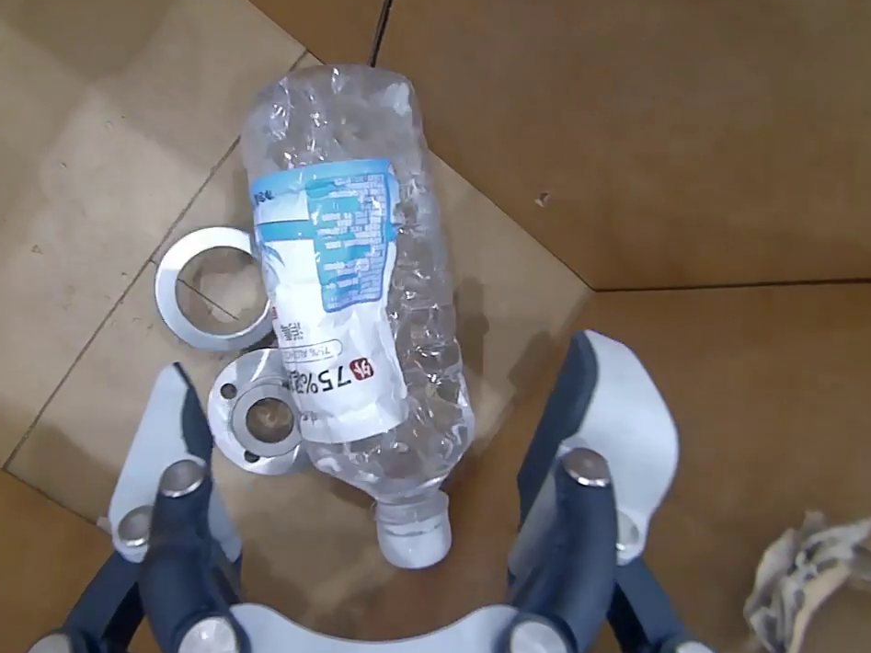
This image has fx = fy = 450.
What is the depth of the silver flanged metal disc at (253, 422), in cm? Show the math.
Physical span ≈ 5.1 cm
Opposite edges: (237, 358), (267, 475)
Span in the image = √((267 − 237)² + (475 − 358)²) = 121 px
Distance from the camera = focal length × physical span ÷ span in the image = 450 × 5.1 ÷ 121 = 19.0 cm
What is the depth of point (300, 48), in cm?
18.6
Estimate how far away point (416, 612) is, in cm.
18.5
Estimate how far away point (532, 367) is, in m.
0.216
